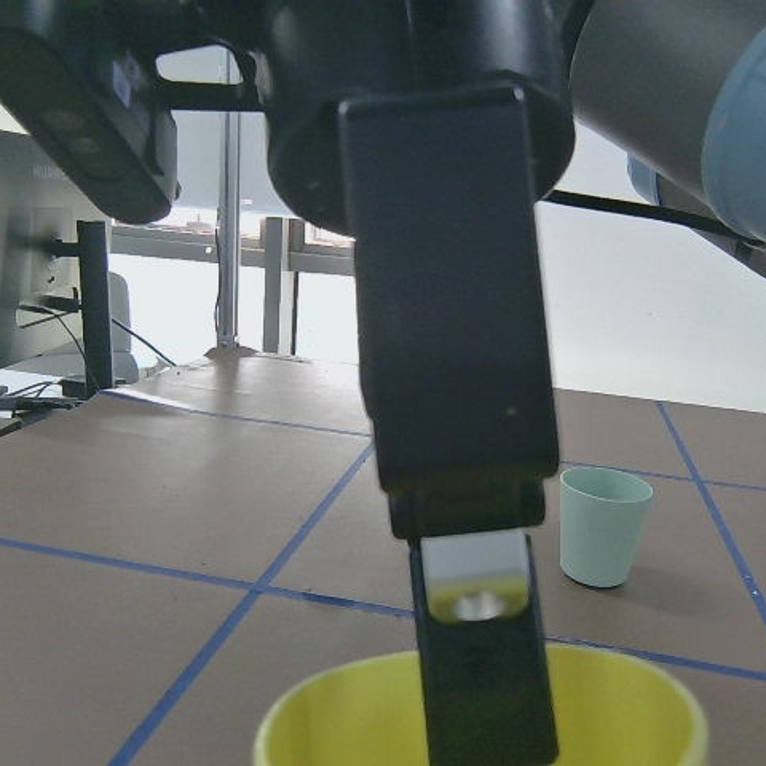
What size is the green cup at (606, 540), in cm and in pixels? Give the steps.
True size ≈ 10.0 cm
Edge pixels: (606, 469), (606, 586)
Size in pixels = 586 - 469 = 117 px
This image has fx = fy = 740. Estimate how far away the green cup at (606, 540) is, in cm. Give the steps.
Distance = focal length * true size / size in pixels = 740 * 10.0 / 117 = 63.2 cm
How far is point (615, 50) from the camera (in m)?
0.251
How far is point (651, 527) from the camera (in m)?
0.759
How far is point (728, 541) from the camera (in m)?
0.739
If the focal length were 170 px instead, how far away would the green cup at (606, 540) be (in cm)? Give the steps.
Distance = focal length * true size / size in pixels = 170 * 10.0 / 117 = 14.5 cm
